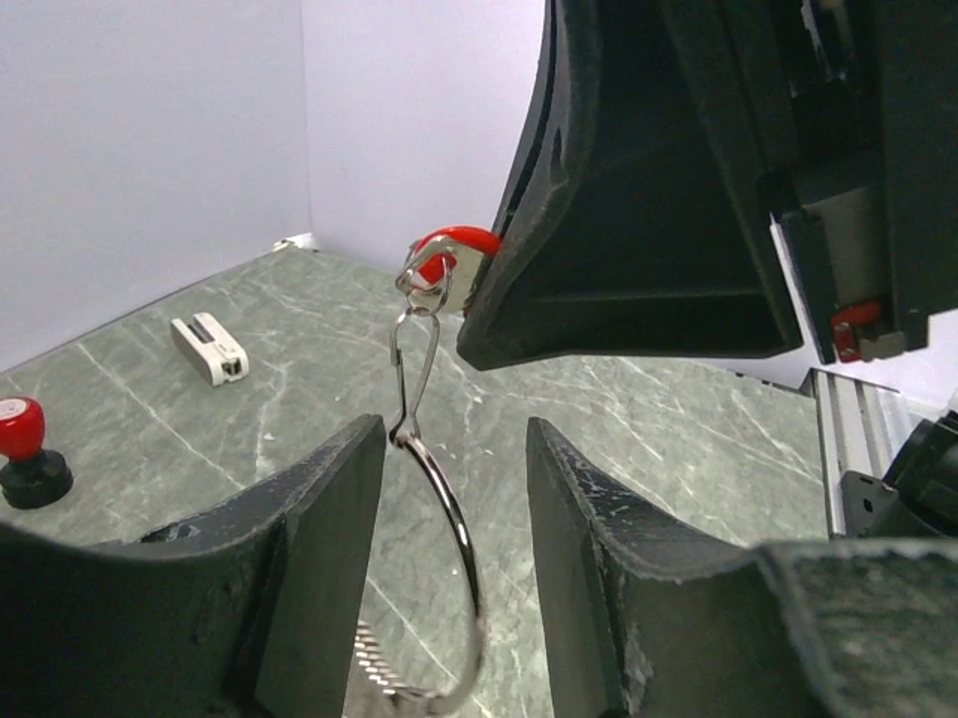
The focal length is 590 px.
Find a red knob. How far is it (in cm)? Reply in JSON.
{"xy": [24, 418], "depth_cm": 38.5}
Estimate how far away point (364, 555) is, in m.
0.129
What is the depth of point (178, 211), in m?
0.681
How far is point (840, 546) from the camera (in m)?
0.034
